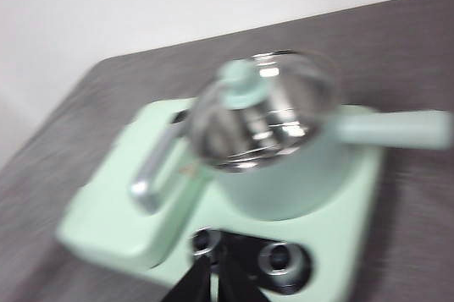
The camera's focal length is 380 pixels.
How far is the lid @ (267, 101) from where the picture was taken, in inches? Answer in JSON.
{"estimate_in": 13.9}
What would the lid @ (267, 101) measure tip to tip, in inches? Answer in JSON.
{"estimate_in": 5.8}
